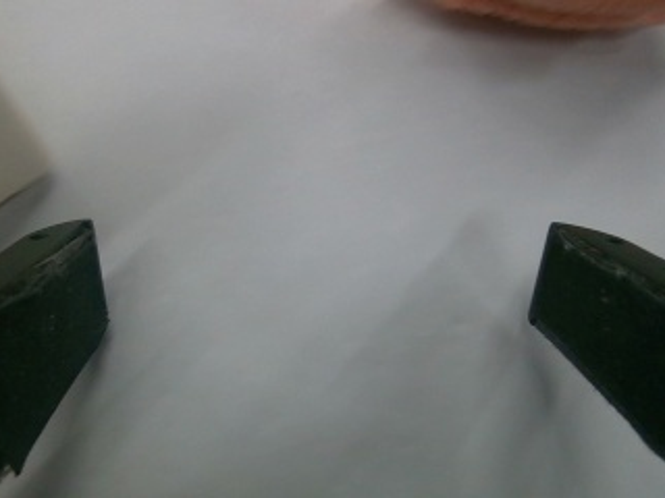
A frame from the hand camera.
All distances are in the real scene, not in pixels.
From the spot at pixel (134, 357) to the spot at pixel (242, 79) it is 3 inches.
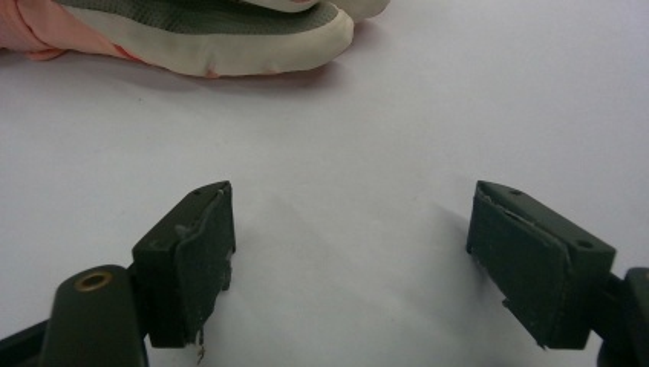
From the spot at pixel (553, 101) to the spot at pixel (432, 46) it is 2 inches.
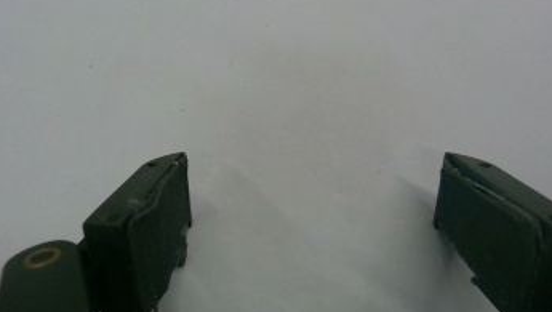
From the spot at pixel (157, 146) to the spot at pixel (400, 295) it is 4 inches.
